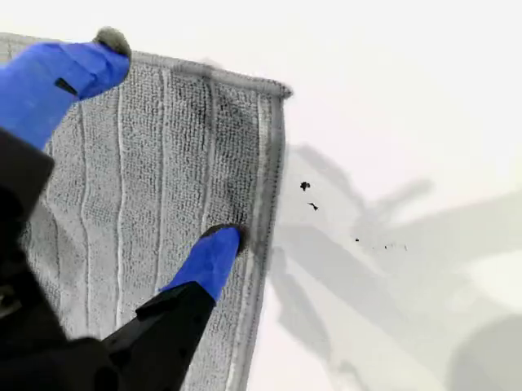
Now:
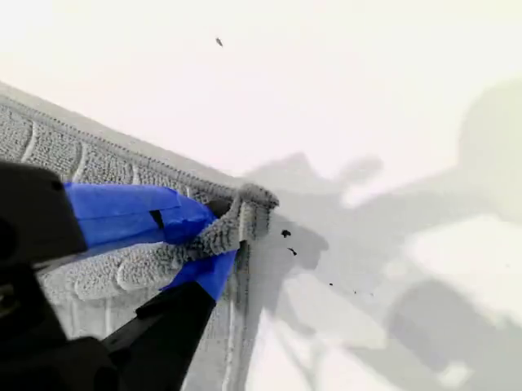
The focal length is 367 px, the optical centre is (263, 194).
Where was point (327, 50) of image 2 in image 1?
out of view
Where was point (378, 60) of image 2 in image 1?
out of view
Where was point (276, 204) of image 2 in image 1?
moved
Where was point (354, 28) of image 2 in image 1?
out of view
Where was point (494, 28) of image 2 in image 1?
out of view
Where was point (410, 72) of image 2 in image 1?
out of view
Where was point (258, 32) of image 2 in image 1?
out of view
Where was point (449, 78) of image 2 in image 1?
out of view
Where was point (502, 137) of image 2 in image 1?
out of view
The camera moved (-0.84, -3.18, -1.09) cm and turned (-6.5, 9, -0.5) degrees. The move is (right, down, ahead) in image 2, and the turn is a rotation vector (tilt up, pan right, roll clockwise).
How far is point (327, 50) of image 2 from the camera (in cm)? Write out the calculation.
Match in image 1: out of view, so can't triangulate
Depth ≈ 11.5 cm
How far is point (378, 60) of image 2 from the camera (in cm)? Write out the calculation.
Match in image 1: out of view, so can't triangulate
Depth ≈ 11.2 cm
